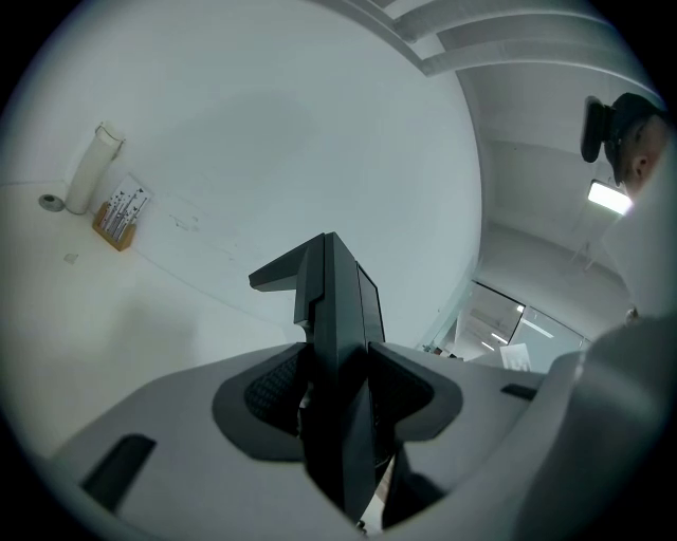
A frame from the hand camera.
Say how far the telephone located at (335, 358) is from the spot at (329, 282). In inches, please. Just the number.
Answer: 2.0
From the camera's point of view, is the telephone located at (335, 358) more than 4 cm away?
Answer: Yes
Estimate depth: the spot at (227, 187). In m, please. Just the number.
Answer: 0.294
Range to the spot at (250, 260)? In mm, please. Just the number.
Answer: 383
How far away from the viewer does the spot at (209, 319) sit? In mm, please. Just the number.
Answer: 358
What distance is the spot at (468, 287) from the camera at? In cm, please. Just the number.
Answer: 193.7
